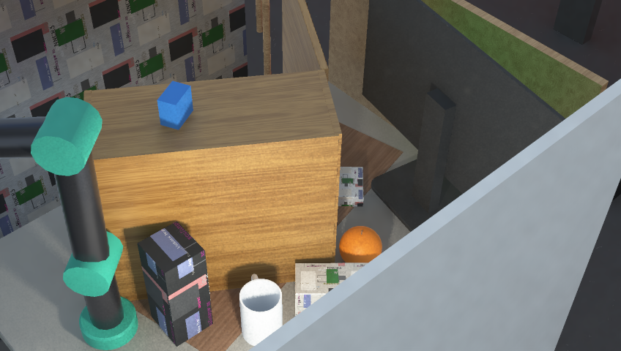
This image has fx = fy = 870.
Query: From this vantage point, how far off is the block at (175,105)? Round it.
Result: 1.3 meters.
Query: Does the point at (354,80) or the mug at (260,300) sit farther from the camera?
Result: The point at (354,80).
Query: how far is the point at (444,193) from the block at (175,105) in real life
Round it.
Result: 0.7 meters.
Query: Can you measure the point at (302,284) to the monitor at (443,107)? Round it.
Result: 0.4 meters.
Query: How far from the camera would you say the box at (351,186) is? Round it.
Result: 1.7 meters.
